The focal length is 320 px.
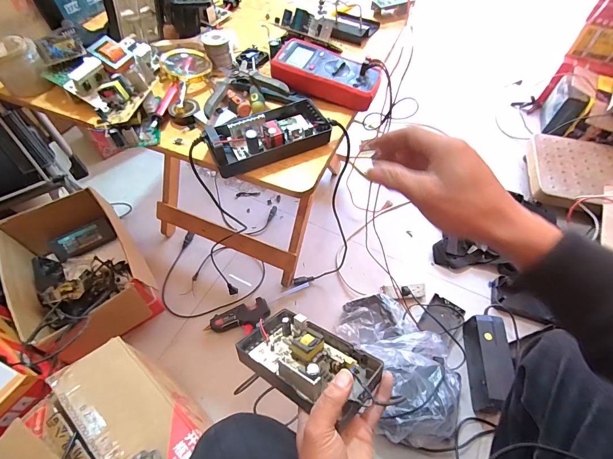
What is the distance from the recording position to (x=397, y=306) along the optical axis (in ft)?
2.83

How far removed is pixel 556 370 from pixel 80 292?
3.334ft

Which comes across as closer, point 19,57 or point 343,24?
point 19,57

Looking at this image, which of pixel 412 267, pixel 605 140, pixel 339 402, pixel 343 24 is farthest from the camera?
pixel 605 140

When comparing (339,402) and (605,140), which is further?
(605,140)

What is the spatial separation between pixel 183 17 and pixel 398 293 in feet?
2.68

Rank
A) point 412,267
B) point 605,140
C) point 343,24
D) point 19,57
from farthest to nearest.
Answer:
point 605,140 → point 412,267 → point 343,24 → point 19,57

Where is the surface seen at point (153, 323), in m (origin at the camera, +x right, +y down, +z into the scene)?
(-0.427, 0.262, 0.886)

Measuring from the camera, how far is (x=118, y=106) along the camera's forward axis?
0.48 metres

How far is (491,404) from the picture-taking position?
27.44 inches

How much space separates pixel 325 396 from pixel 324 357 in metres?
0.08

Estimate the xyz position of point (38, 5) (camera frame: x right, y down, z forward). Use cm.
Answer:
(-88.7, -74.2, 105.3)

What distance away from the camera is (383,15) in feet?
2.39

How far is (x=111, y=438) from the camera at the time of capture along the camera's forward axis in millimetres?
484

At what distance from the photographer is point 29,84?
542 mm

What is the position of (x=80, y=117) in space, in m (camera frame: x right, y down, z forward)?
(-0.384, -0.191, 0.539)

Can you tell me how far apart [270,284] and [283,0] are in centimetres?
74.7

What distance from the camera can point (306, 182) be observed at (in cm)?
45.8

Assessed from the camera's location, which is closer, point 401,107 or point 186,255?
point 186,255

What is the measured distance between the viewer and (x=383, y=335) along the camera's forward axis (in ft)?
2.68

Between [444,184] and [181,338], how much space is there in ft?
2.71

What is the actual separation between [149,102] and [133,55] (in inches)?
4.51

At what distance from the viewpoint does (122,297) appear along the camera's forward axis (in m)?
0.71
